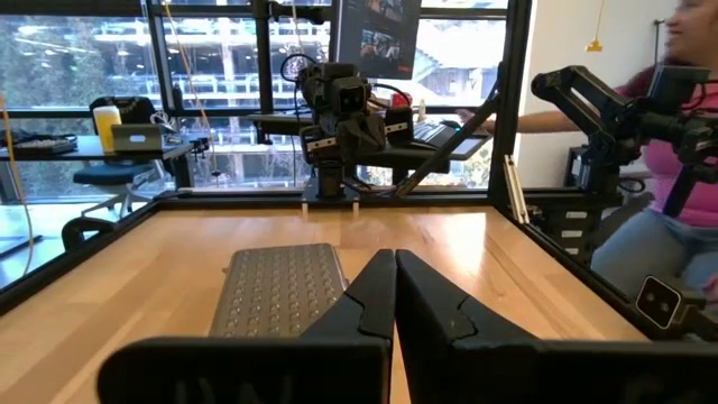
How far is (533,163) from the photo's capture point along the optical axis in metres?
3.194

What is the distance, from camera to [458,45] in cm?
316.0

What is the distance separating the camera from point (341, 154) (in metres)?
0.577

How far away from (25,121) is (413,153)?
348.9cm

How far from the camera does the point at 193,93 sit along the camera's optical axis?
120.31 inches

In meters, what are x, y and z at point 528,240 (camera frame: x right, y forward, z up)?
(0.289, 0.626, -0.060)

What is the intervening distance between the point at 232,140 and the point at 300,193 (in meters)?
2.578

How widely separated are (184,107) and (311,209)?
2879 mm

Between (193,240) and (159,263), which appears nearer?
(159,263)

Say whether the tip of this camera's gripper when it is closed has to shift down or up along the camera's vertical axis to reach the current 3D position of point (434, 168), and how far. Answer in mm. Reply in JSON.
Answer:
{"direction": "up", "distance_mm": 99}

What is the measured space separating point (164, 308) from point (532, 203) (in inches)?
28.80

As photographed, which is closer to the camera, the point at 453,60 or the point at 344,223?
the point at 344,223

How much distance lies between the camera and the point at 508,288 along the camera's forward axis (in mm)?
475

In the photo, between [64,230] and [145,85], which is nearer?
[64,230]

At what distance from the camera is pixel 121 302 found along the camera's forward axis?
44.3cm

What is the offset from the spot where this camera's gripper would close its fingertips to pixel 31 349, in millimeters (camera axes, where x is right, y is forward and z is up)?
(-341, 251, -125)

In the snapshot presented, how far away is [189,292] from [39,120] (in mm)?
3540

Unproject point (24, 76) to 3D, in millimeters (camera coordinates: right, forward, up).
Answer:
(-2717, 2895, 1038)

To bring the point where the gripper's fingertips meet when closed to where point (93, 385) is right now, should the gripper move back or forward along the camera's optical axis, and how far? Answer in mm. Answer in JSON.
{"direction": "forward", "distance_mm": 208}

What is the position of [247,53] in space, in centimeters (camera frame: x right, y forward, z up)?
(-95.4, 300.7, 127.0)

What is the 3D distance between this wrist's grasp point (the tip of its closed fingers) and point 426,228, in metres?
0.579

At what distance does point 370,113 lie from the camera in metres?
0.582

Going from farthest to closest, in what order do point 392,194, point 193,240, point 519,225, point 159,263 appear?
point 392,194 > point 519,225 > point 193,240 > point 159,263

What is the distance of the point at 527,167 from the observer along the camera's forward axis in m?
3.204

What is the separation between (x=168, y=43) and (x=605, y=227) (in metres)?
3.368

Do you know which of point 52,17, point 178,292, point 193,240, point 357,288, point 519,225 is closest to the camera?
point 357,288

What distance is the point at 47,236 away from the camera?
2.563m
